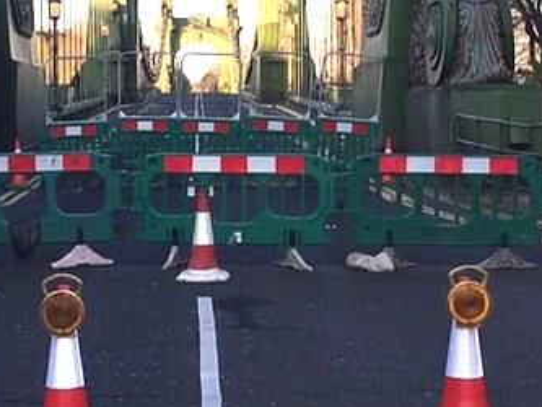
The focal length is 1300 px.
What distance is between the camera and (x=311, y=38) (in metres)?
48.3

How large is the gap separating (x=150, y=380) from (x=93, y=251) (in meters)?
5.31

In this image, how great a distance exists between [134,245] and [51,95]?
17.9m

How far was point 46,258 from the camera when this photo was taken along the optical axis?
12604 millimetres

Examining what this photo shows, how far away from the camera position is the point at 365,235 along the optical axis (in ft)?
40.1

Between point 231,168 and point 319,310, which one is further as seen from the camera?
point 231,168

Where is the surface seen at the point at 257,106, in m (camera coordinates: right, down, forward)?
(-0.39, -2.92, 39.02)

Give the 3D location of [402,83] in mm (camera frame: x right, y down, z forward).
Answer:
(2200, -1997, 21560)

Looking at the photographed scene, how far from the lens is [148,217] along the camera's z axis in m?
12.3

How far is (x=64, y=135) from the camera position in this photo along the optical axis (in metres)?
21.8

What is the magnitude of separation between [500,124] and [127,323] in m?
8.11

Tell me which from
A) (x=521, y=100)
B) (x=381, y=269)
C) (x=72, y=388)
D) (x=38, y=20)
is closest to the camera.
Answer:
(x=72, y=388)

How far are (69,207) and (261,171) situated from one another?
4921mm

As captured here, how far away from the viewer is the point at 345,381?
7.41 meters

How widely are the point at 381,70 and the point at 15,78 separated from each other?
631 cm

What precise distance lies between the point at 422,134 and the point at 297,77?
22.1m

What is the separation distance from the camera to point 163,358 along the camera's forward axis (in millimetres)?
8004

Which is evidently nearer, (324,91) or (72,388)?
(72,388)

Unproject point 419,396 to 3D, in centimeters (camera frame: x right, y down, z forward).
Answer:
(79, 103, 703)

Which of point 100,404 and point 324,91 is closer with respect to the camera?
point 100,404

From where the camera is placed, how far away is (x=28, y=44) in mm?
24274

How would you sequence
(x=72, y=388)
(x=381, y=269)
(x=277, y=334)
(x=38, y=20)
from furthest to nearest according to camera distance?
1. (x=38, y=20)
2. (x=381, y=269)
3. (x=277, y=334)
4. (x=72, y=388)

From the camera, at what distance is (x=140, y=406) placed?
6864mm
